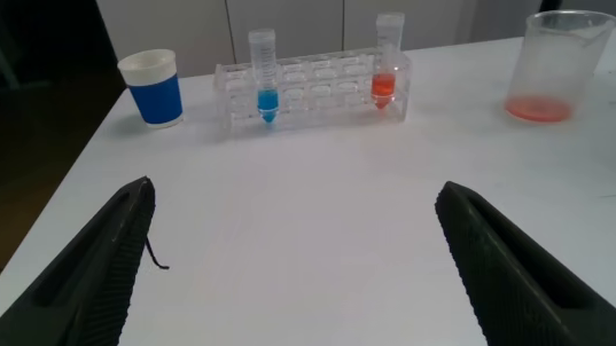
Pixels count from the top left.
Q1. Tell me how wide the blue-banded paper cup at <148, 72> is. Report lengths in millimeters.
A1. I'd say 63 millimeters.

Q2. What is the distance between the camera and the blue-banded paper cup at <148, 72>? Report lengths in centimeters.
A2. About 47 centimeters.

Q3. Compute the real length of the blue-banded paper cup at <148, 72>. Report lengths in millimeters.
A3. Somewhere around 108 millimeters.

